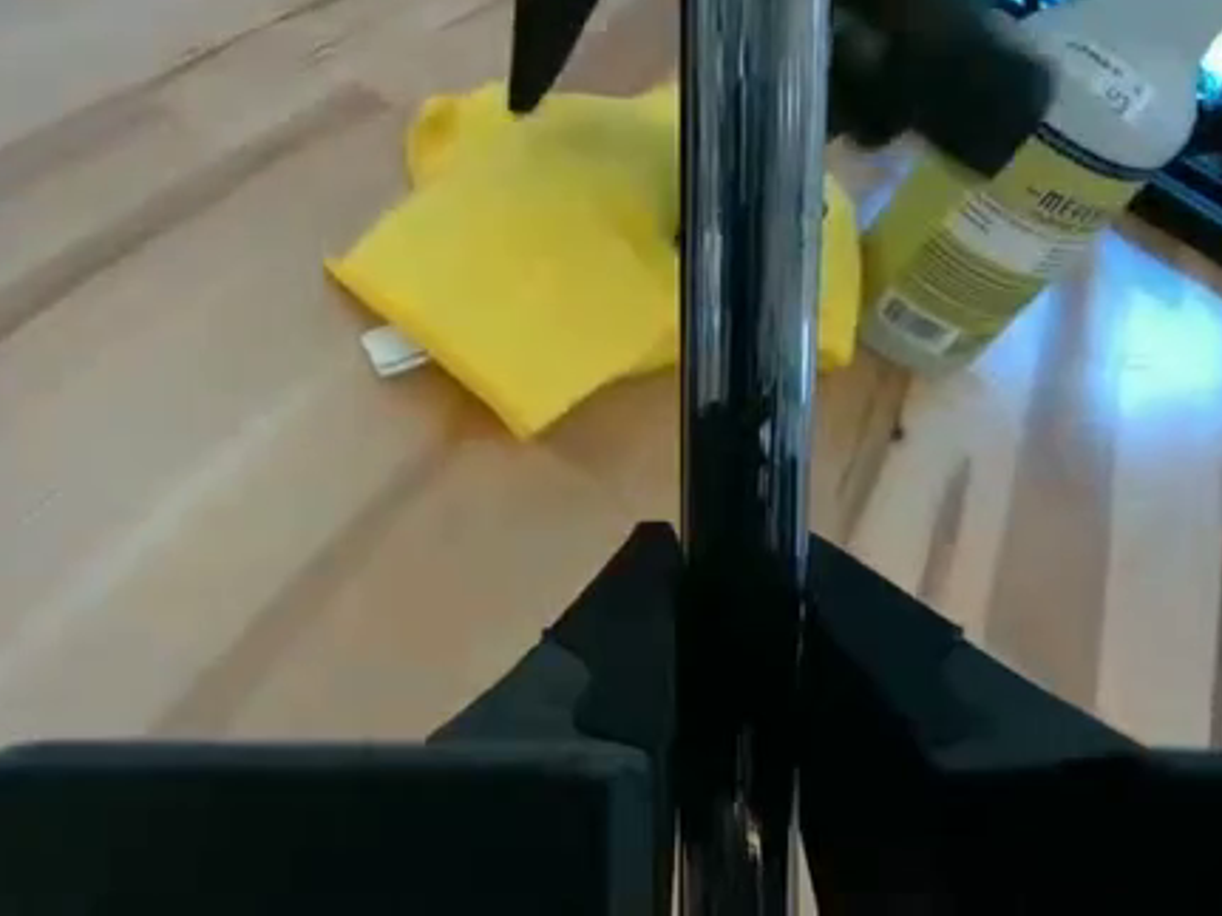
For my lab report, what is the width of the yellow-green label? In centimetres, please. A rough figure will do. Number only.

6

Say the depth of the microfiber cloth. In centimetres, please. A rough figure will do. Number only.

30

What is the depth value of the yellow-green label? In centimetres, please. A rough figure will do. Number only.

34

